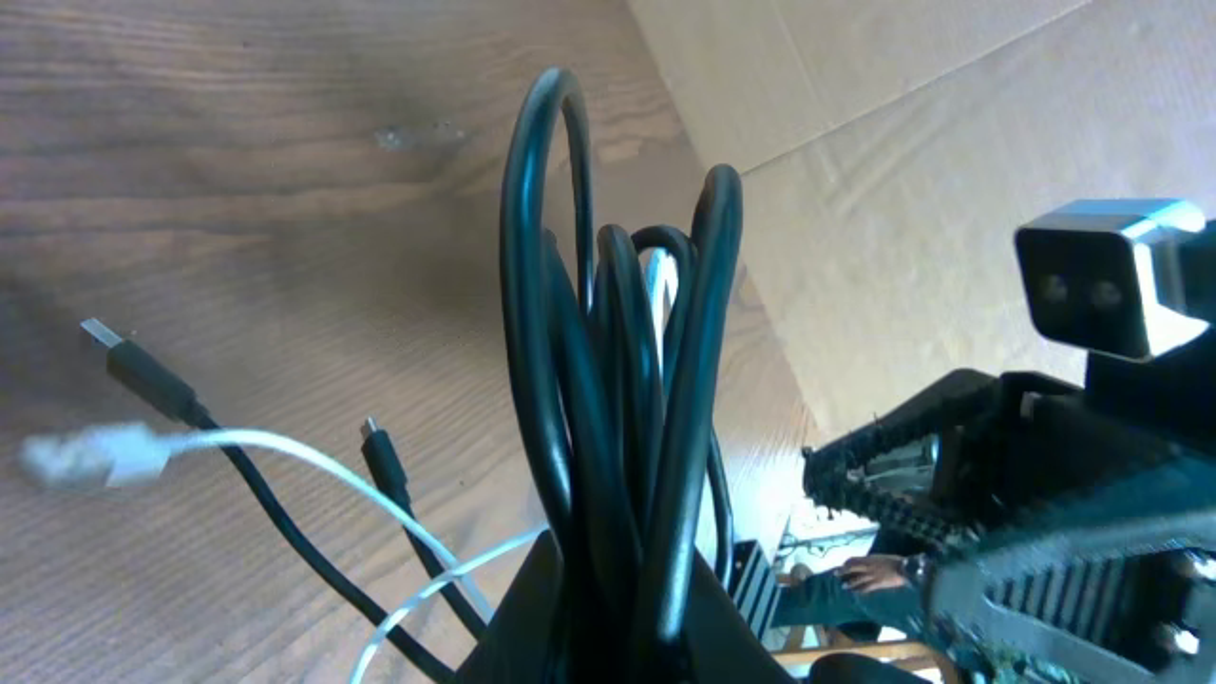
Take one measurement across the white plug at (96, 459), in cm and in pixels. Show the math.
Real span: about 2.1 cm
Endpoints: (95, 427), (98, 486)
Span in pixels = sqrt((98 - 95)^2 + (486 - 427)^2) = 59 px
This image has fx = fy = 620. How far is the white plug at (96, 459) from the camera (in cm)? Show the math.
Depth = focal length * real span / span in pixels = 620 * 2.1 / 59 = 22.1 cm
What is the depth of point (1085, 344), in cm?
19.3
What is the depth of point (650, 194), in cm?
69.0
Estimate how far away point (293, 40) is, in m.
0.352
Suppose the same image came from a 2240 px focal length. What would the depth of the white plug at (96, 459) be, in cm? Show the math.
Depth = focal length * real span / span in pixels = 2240 * 2.1 / 59 = 79.7 cm
